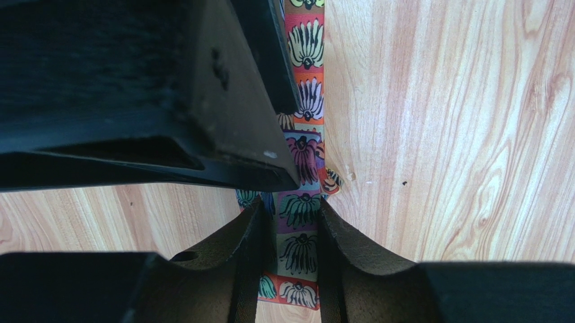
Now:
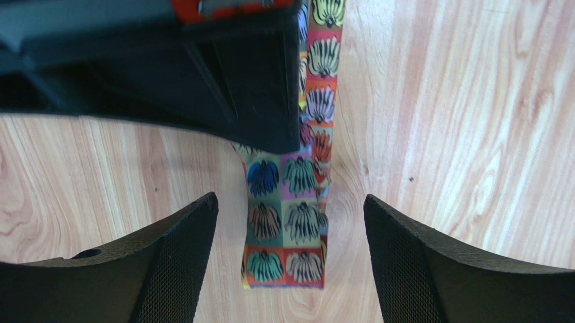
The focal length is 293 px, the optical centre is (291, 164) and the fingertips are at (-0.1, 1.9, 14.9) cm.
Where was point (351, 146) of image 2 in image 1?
[334, 149]
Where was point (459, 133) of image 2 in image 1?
[458, 130]
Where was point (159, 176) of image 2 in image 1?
[133, 190]
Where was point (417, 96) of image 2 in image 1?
[406, 90]
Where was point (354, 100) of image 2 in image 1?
[333, 99]
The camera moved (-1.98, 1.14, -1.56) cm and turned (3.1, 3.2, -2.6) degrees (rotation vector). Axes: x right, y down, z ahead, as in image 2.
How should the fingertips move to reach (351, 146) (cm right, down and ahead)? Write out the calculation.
In image 1: (334, 149)
Lens distortion: small
Without the rotation = (334, 149) rotated by (-3.1, -3.2, 2.6) degrees = (318, 166)
Disparity in x = 318 - 351 = -33 px
Pixels from centre = 318 - 291 = 27 px
Depth = (focal length · move right - pixels from centre · move ahead) / disparity = (293 · (-1.98) - 27 · (-1.56)) / (-33) = (-580.14 - (-42.12)) / (-33) = -538.02 / (-33) = 16.3 cm
Right of the camera = (x - centre x) · depth / focal length = (351 - 291) · 16.3 / 293 = 3.3 cm
Down from the camera = (y - centre y) · depth / focal length = (146 - 164) · 16.3 / 293 = -1.0 cm
Offset = (right, down, depth) - fingertips = (3.3, -1.0, 16.3) - (-0.1, 1.9, 14.9) = (3.4, -2.9, 1.4) cm
Would closing now pinch that exact spot? no
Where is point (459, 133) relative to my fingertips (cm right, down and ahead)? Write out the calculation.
In image 1: (458, 130)
Lens distortion: small
Without the rotation = (458, 130) rotated by (-3.1, -3.2, 2.6) degrees = (437, 154)
Disparity in x = 437 - 459 = -22 px
Pixels from centre = 437 - 291 = 146 px
Depth = (focal length · move right - pixels from centre · move ahead) / disparity = (293 · (-1.98) - 146 · (-1.56)) / (-22) = (-580.14 - (-227.76)) / (-22) = -352.38 / (-22) = 16.0 cm
Right of the camera = (x - centre x) · depth / focal length = (459 - 291) · 16.0 / 293 = 9.2 cm
Down from the camera = (y - centre y) · depth / focal length = (133 - 164) · 16.0 / 293 = -1.7 cm
Offset = (right, down, depth) - fingertips = (9.2, -1.7, 16.0) - (-0.1, 1.9, 14.9) = (9.3, -3.6, 1.1) cm
Would closing now pinch that exact spot? no
